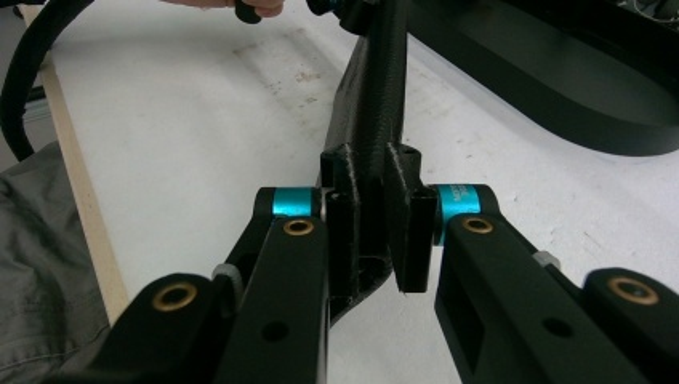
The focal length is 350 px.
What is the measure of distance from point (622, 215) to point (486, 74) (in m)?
0.14

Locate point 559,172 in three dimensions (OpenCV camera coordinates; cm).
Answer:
(15.2, -1.4, 23.6)

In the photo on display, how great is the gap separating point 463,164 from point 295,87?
14.7 centimetres

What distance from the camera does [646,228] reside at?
21.0 centimetres

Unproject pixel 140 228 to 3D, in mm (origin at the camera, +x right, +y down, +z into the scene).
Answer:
(-118, 21, 206)

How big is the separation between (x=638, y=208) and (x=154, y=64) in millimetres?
381

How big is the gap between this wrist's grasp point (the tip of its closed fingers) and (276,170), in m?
0.13

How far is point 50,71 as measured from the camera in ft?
0.97

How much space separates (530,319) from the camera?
5.2cm

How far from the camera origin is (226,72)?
297 mm

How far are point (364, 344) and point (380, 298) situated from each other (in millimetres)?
25

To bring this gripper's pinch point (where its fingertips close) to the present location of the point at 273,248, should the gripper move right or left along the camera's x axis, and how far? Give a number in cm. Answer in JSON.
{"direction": "left", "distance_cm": 2.2}

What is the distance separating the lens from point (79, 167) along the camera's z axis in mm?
233

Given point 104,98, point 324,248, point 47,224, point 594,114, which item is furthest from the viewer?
point 47,224

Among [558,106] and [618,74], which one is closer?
[558,106]

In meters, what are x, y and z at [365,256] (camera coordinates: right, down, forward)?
(0.009, 0.021, 0.112)

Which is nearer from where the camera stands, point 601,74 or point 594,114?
point 594,114

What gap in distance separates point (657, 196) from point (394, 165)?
0.23m

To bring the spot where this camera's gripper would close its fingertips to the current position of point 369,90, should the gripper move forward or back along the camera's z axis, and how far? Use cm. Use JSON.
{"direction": "forward", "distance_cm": 2.7}

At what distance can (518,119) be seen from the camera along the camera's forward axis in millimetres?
267

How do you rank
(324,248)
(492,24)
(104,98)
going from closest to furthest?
(324,248), (104,98), (492,24)

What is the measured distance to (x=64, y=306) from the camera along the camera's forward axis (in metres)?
0.28

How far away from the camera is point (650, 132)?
0.23 metres

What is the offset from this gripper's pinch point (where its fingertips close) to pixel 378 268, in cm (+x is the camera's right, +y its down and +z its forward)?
(0.4, 1.7, 0.2)

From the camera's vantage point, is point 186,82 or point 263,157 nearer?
point 263,157

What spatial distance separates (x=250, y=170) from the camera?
233 millimetres

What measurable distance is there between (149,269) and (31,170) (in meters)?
0.25
